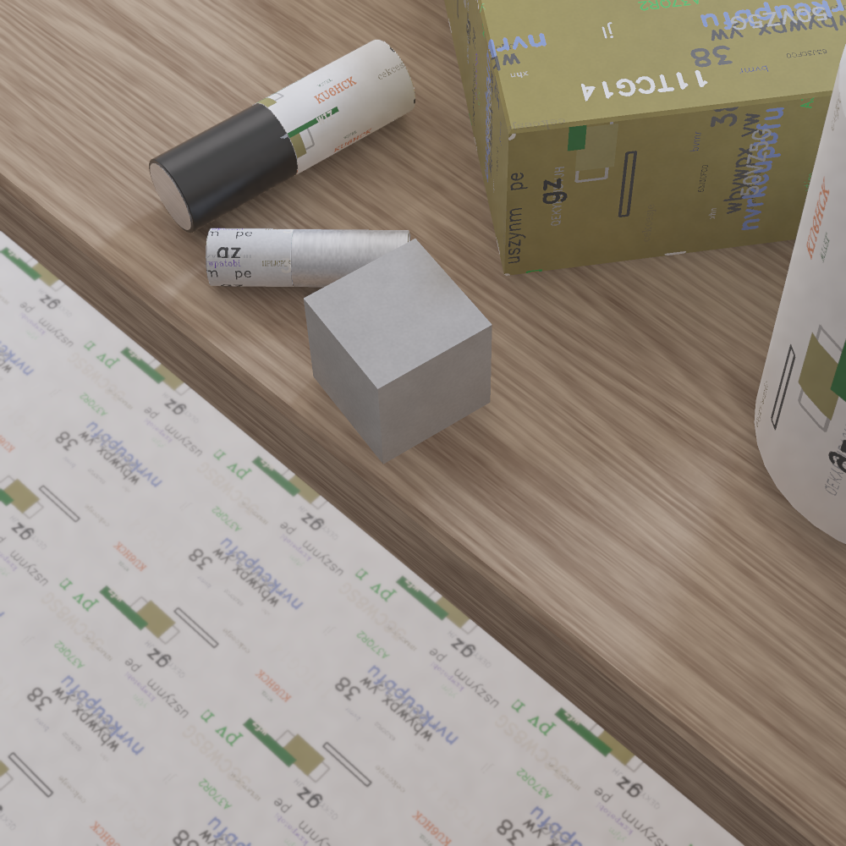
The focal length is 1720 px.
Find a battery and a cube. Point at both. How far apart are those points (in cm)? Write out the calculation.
Battery: pixel (293, 255), depth ≈ 42.2 cm
Cube: pixel (399, 349), depth ≈ 38.4 cm
Offset across the image ≈ 3.6 cm
Depth offset = 42.2 − 38.4 = 3.8 cm
Straight-line distance = √(offset across the image² + depth offset²) = √(3.6² + 3.8²) = 5.2 cm
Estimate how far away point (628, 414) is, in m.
0.410
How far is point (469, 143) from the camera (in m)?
0.460
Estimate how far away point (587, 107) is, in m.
0.394
